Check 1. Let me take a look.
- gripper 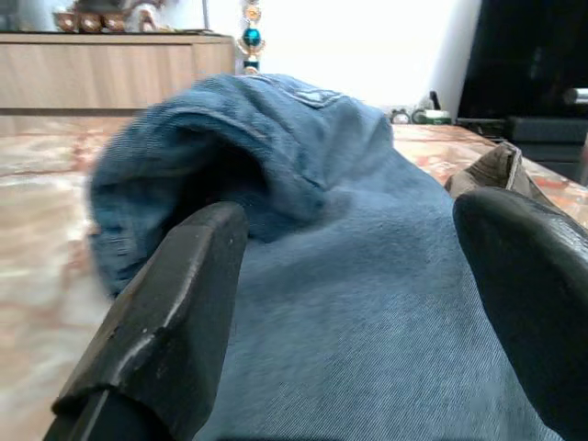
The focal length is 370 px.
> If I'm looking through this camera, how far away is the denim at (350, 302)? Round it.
About 15 cm.
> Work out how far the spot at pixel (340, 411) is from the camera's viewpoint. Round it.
About 12 cm.
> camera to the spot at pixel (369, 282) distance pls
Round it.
About 15 cm.
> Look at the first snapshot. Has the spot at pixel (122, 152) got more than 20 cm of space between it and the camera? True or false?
False.
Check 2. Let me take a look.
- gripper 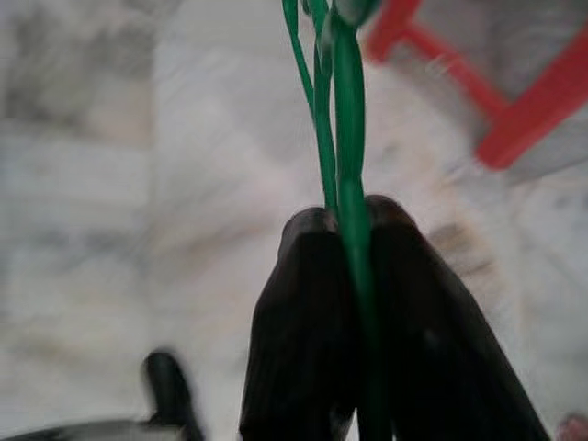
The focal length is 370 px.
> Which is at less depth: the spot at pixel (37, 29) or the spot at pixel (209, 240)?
The spot at pixel (209, 240).
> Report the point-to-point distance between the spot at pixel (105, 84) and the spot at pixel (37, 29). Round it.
About 23 cm.
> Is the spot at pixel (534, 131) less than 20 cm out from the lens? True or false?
False.
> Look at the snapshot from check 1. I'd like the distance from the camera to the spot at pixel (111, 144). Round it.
About 17 cm.
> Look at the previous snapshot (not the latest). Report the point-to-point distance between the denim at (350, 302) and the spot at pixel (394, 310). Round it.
About 2 cm.
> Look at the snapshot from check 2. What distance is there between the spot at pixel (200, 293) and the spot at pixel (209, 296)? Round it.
About 2 cm.
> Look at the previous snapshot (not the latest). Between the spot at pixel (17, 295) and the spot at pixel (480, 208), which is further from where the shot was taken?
The spot at pixel (17, 295).
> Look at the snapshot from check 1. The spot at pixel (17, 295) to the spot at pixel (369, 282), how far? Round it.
About 24 cm.
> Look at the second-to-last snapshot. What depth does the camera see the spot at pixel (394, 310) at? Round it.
About 14 cm.
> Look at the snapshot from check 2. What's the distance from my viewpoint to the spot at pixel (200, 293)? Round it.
About 66 cm.
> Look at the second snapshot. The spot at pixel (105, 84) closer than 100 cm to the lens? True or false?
True.
